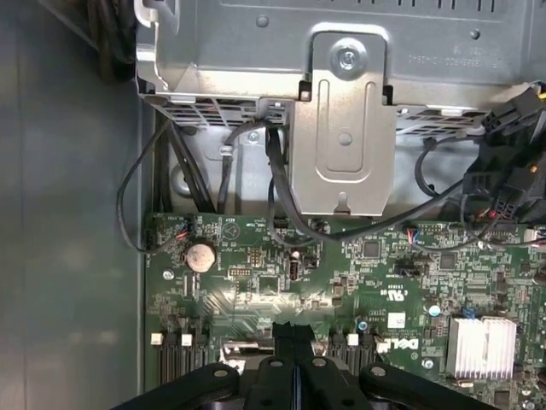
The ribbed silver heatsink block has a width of 4.7 cm.
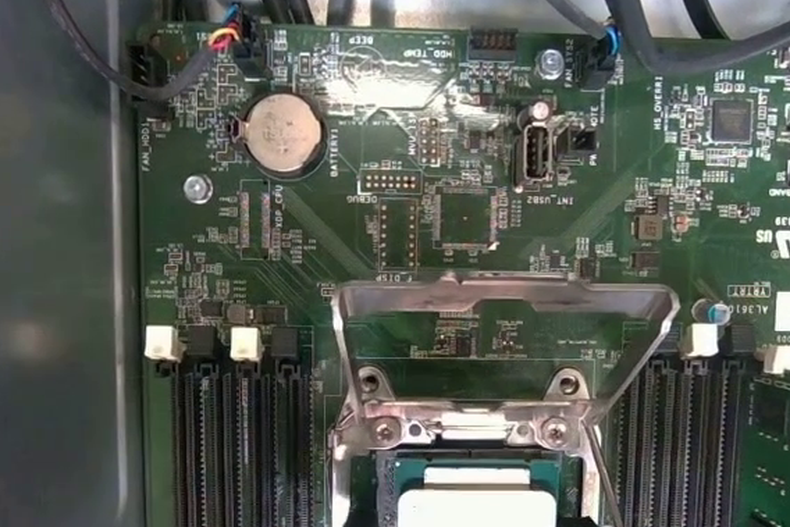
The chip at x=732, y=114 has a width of 1.2 cm.
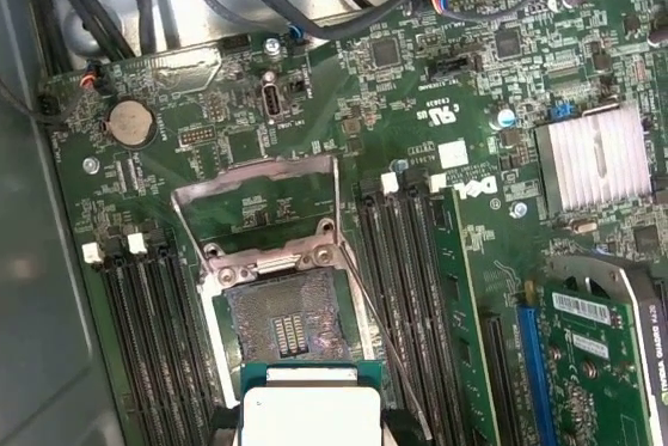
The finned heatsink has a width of 4.8 cm.
